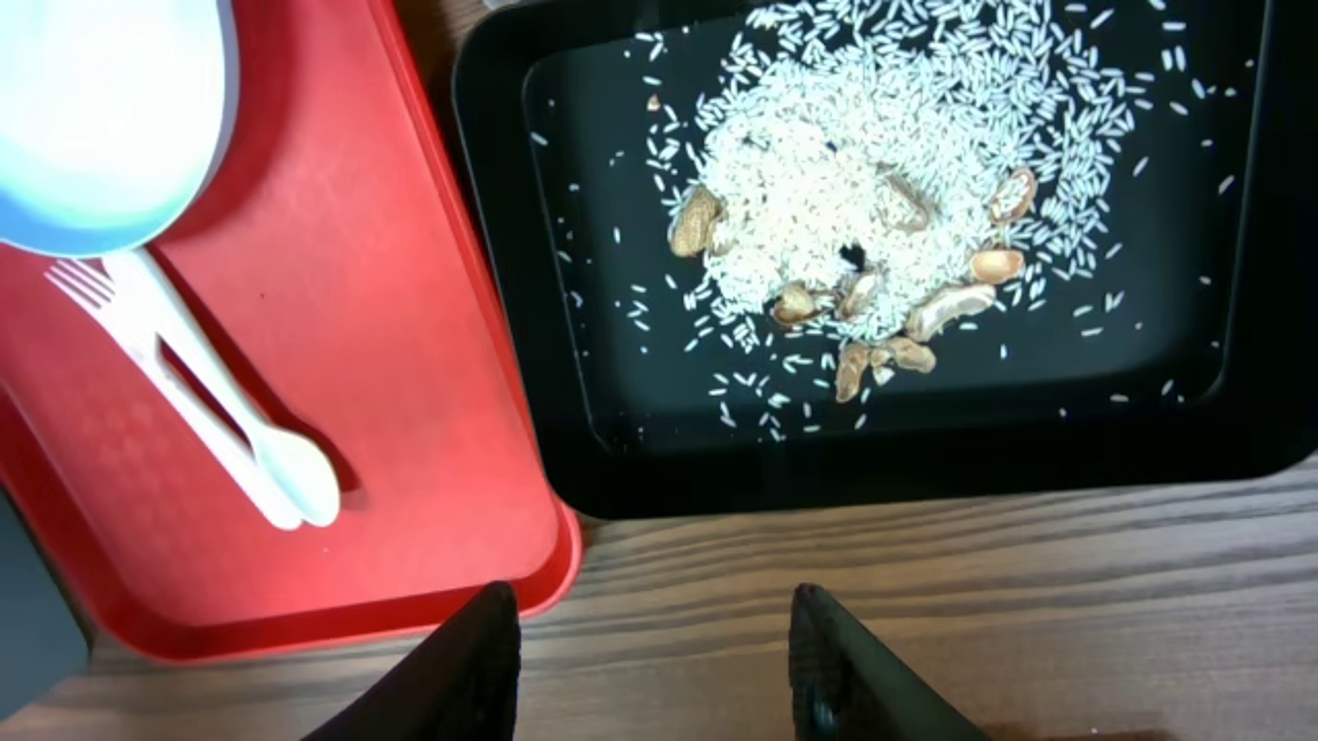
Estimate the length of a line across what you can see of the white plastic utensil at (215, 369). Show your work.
Physical size ≈ 15.0 cm
Endpoints: (118, 254), (337, 513)
Size in the image = sqrt((337 - 118)^2 + (513 - 254)^2) = 339 px
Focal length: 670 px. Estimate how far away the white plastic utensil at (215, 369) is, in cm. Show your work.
Depth = focal length * physical size / size in the image = 670 * 15.0 / 339 = 29.6 cm
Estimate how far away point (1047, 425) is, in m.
0.261
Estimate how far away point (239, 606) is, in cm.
36.7
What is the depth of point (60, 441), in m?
0.346
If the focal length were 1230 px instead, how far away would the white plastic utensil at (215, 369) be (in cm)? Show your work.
Depth = focal length * physical size / size in the image = 1230 * 15.0 / 339 = 54.4 cm
